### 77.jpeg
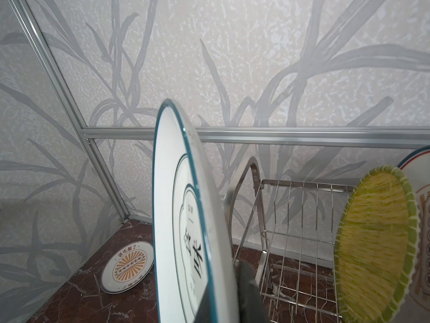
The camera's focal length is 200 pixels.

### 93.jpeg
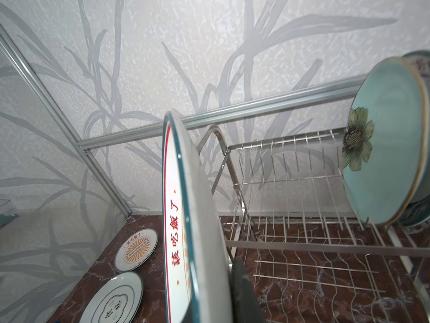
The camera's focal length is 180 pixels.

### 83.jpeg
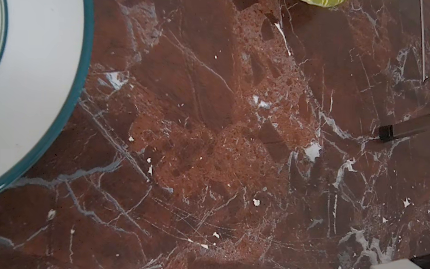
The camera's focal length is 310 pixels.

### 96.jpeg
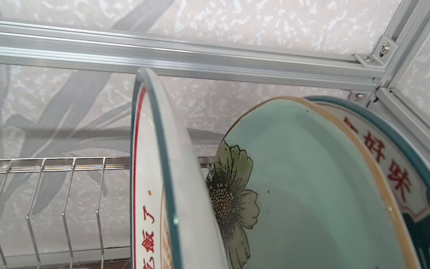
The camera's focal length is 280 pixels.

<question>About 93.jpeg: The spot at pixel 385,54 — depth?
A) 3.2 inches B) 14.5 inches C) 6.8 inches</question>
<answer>B</answer>
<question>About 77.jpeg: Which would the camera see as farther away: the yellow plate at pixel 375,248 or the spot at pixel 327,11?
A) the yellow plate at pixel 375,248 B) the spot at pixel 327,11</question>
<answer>B</answer>
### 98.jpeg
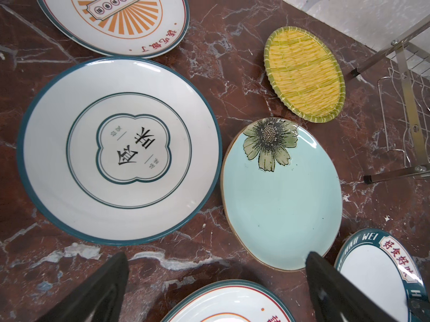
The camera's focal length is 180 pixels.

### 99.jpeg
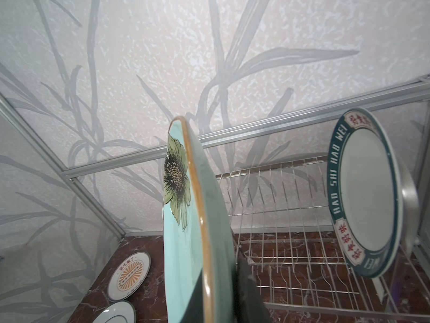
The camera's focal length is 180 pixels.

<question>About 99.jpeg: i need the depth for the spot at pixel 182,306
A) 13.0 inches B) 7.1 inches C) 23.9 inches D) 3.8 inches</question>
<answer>B</answer>
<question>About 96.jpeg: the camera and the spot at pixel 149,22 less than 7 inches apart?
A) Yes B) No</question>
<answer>B</answer>
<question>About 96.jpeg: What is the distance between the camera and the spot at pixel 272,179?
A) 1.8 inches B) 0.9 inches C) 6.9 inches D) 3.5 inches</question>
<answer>C</answer>
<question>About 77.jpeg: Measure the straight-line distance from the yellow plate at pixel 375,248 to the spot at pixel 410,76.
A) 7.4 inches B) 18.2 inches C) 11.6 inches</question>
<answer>C</answer>
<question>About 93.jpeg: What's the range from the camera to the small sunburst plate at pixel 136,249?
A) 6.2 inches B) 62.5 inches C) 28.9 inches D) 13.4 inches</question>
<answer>C</answer>
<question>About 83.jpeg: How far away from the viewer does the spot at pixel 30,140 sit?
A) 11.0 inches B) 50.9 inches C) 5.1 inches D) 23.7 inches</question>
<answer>C</answer>
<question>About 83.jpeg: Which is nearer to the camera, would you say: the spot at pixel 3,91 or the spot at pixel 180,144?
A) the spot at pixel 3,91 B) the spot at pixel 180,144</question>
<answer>A</answer>
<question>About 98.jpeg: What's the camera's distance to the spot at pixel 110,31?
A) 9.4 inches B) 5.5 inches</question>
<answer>A</answer>
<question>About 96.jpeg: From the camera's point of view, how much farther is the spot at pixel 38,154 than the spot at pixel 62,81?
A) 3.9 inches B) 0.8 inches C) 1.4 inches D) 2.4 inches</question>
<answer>D</answer>
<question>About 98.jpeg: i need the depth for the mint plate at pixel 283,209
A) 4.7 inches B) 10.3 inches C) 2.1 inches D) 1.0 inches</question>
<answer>B</answer>
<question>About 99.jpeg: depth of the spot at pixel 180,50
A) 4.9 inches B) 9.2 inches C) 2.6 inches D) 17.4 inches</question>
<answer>D</answer>
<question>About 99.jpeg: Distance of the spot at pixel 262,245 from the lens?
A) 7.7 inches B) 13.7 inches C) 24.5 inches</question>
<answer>C</answer>
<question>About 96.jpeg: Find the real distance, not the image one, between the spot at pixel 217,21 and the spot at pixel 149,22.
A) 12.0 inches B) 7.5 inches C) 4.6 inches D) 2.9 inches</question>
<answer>D</answer>
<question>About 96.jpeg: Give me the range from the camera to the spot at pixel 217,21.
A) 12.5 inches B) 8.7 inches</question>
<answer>A</answer>
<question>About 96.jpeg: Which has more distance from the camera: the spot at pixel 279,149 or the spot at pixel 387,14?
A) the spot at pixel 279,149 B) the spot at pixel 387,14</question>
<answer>B</answer>
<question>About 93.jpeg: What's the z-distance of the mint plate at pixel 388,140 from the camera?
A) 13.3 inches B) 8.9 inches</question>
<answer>B</answer>
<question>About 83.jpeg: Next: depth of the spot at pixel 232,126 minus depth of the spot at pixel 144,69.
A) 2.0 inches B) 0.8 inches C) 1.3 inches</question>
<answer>C</answer>
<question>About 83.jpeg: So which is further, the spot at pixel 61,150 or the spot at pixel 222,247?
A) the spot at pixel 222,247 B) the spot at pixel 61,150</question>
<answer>A</answer>
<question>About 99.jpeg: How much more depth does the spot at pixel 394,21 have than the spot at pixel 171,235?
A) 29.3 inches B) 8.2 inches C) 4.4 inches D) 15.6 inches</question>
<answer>C</answer>
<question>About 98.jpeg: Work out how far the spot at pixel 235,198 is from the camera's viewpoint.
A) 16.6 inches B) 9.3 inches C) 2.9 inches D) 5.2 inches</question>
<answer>B</answer>
